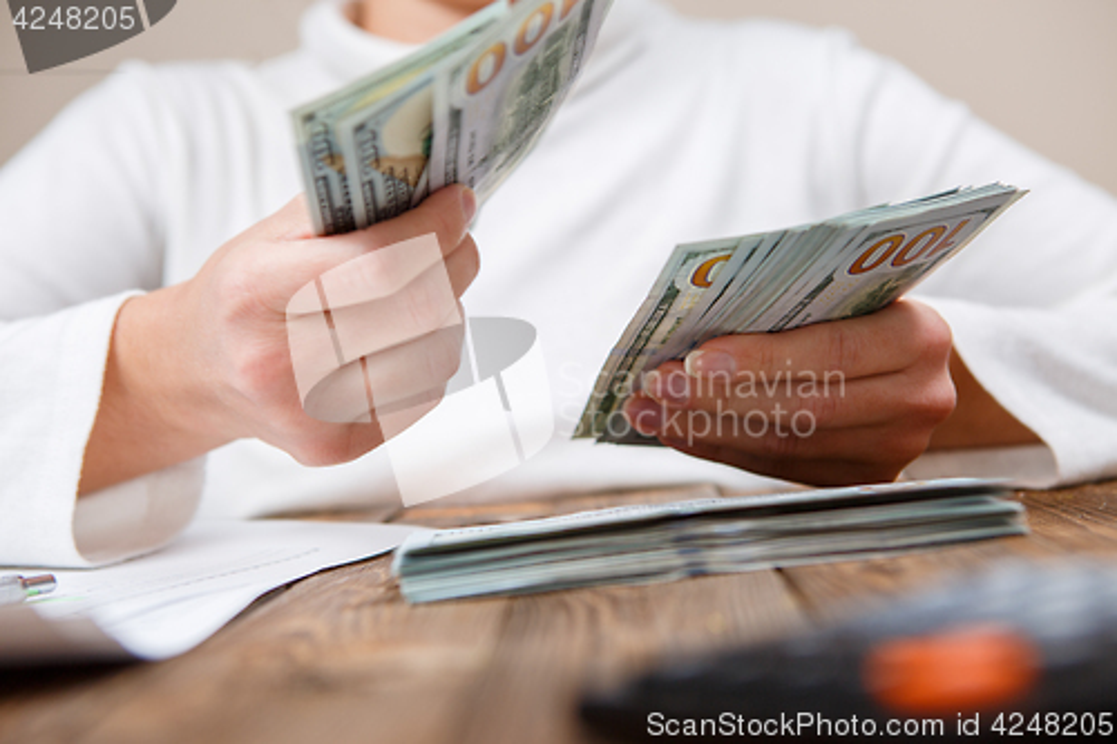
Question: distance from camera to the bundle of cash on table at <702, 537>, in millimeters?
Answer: 213 millimeters

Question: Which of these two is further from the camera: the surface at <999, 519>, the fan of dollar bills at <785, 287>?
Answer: The fan of dollar bills at <785, 287>

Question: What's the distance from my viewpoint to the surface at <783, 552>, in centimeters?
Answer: 21.5 centimeters

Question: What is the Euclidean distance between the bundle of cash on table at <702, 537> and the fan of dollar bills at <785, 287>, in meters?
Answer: 0.090 meters

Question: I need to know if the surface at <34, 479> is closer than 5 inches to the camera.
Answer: No

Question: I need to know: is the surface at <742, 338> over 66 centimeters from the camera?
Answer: No

